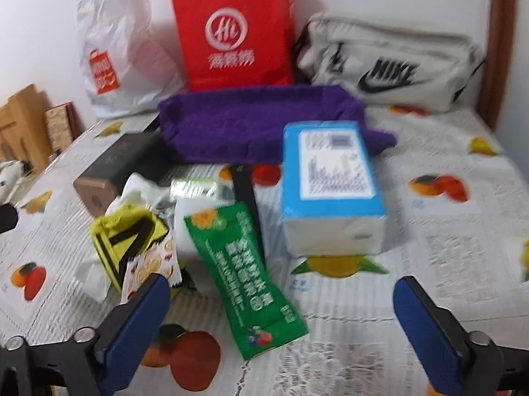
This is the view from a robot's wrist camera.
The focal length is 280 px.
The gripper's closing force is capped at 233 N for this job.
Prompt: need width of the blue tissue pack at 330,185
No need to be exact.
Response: I'd put it at 9 centimetres.

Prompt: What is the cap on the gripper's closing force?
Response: 233 N

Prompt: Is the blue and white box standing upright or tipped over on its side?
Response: The blue and white box is standing upright.

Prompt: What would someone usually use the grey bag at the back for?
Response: It is normally used for carrying personal belongings.

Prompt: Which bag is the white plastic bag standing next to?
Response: the red bag

